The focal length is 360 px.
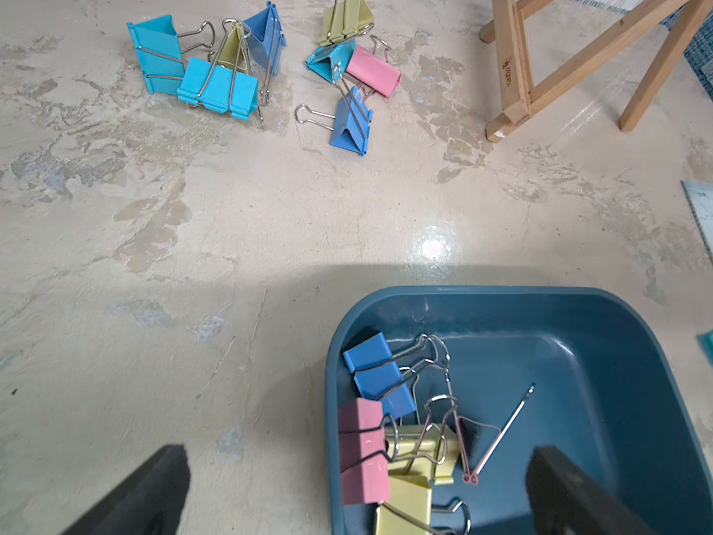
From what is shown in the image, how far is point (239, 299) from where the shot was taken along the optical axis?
0.814 ft

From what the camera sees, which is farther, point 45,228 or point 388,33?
point 388,33

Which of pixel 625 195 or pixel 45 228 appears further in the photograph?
pixel 625 195

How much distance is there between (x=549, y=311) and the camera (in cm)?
26.6

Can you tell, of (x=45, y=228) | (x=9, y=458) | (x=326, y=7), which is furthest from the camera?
(x=326, y=7)

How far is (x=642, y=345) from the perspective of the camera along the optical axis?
0.833 ft

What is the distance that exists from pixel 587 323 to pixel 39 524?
1.175 ft

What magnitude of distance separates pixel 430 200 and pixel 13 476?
1.041ft

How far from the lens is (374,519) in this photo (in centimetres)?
22.0

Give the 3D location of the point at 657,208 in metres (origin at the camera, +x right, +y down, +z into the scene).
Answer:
(0.352, -0.065, 0.412)

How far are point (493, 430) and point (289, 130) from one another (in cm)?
27.5

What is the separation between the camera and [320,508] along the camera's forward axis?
21.7cm

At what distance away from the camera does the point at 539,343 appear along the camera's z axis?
11.68 inches

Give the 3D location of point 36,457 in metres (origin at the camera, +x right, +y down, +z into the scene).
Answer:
(-0.166, 0.092, 0.192)

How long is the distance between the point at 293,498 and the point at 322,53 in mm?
338

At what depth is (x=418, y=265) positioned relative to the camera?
11.66 inches

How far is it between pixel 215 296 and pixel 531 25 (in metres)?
0.53

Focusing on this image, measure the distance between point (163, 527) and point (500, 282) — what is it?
28.7 cm

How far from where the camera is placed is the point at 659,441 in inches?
9.69

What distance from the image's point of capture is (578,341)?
0.960 feet

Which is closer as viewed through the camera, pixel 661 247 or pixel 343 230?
pixel 343 230

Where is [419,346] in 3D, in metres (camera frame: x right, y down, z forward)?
(0.046, 0.054, 0.267)

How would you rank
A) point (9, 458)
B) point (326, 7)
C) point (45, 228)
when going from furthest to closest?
point (326, 7), point (45, 228), point (9, 458)
